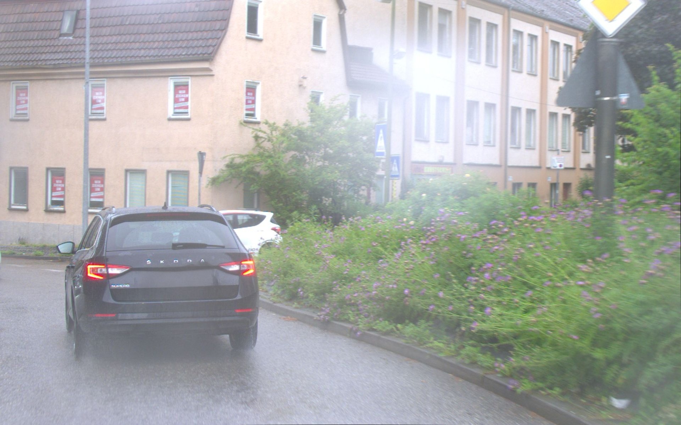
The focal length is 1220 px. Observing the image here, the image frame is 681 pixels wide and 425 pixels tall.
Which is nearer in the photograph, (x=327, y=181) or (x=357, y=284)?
(x=357, y=284)

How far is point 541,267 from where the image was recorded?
30.6ft

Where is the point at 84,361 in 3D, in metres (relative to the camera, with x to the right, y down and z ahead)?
(-2.21, 1.34, 10.62)

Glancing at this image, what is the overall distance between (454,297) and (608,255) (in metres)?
1.34

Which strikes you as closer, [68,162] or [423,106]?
[68,162]

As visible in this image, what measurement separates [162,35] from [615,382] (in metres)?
34.1

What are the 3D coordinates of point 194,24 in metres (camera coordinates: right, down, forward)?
(-4.69, -5.99, 39.78)

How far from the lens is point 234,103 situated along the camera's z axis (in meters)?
39.1

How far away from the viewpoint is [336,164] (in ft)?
133

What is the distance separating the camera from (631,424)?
7.18 meters

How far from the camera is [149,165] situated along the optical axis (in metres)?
40.4

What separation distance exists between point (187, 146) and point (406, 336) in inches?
1108

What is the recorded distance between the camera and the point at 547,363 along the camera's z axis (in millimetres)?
8464

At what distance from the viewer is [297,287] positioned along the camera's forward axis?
57.4ft

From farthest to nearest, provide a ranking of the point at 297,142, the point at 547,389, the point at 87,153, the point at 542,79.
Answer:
1. the point at 542,79
2. the point at 87,153
3. the point at 297,142
4. the point at 547,389

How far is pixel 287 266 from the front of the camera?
18634 millimetres

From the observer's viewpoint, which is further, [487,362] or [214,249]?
[214,249]

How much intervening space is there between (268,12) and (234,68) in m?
5.66

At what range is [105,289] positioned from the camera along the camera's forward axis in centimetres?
1066

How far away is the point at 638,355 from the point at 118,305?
489cm

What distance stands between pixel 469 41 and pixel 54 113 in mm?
19539

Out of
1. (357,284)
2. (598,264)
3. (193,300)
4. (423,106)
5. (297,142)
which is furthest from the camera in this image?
(423,106)

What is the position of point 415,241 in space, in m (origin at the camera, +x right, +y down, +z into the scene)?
(0.87, 0.38, 13.68)
